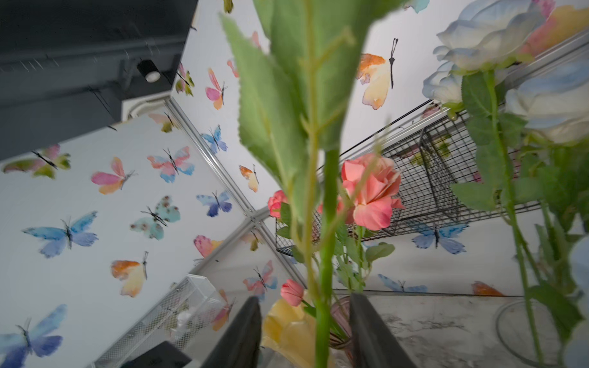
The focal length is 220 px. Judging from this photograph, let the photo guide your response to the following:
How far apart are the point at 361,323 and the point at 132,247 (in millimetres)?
811

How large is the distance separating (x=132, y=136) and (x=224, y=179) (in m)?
0.334

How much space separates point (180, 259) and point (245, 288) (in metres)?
0.261

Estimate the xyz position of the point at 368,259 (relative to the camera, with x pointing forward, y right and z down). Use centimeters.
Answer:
(30.1, 10.4, 9.9)

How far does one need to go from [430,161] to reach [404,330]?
399 mm

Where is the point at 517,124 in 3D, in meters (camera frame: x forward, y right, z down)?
(0.183, 0.194, -0.048)

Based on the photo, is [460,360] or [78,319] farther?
[78,319]

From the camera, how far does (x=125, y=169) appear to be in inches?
28.66

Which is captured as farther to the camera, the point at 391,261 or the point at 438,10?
the point at 391,261

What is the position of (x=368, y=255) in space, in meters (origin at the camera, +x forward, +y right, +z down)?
(0.300, 0.104, 0.093)

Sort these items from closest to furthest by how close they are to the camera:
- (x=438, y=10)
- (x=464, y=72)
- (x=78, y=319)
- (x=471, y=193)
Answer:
(x=464, y=72) → (x=471, y=193) → (x=438, y=10) → (x=78, y=319)

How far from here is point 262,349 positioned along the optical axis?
2.599 ft

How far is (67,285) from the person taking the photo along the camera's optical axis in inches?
22.83

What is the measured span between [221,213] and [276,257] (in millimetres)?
295

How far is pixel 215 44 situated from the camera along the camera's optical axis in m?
0.618

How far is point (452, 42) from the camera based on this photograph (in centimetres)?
19.0

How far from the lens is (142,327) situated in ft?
1.985

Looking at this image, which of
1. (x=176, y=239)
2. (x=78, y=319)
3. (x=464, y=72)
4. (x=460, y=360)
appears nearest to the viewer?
(x=464, y=72)

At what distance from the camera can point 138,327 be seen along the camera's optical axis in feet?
1.985

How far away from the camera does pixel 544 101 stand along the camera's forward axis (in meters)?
0.159

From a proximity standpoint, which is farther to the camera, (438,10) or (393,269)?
(393,269)

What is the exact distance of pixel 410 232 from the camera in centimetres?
54.4

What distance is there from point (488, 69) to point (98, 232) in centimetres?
90.4
